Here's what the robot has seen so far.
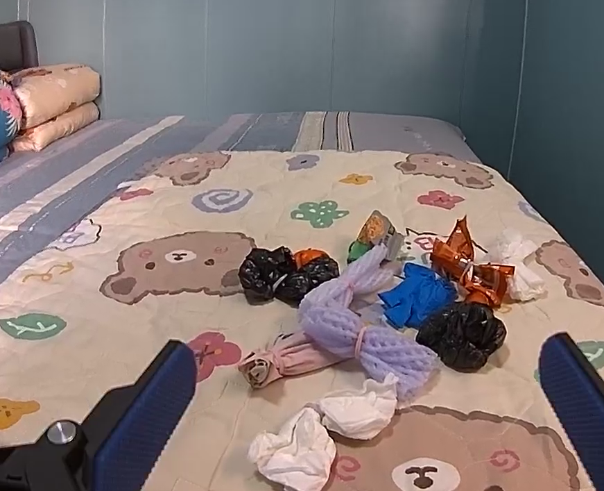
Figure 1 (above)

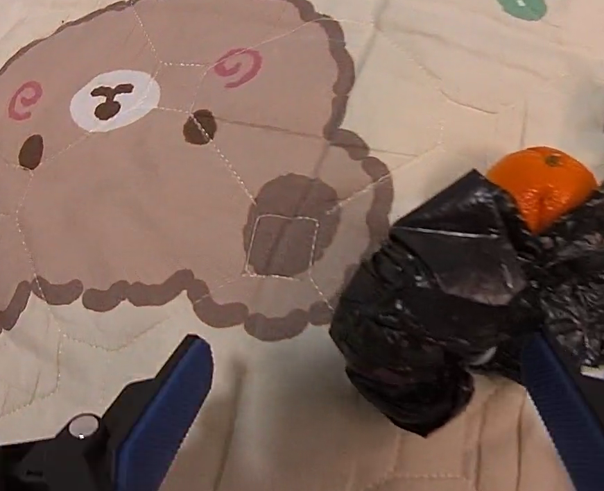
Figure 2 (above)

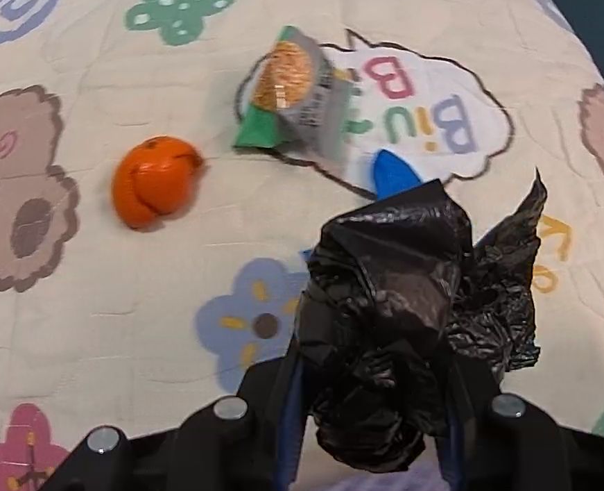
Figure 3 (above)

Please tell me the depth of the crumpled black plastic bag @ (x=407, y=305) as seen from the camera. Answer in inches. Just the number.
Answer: 3.7
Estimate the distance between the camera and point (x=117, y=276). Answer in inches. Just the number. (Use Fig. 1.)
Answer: 22.2
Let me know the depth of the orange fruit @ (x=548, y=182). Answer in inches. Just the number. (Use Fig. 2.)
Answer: 5.3
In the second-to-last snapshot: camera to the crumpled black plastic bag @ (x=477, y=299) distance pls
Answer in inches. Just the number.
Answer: 4.4
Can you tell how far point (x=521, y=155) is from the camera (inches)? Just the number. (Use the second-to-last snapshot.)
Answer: 5.8
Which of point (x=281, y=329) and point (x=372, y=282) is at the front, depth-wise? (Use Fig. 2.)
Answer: point (x=372, y=282)
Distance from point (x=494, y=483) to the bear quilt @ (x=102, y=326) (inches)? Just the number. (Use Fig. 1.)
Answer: 17.0
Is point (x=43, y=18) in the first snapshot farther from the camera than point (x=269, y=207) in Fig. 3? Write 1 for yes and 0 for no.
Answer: 1
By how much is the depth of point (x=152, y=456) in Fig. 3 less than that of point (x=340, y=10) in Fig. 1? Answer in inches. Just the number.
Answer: 62.8
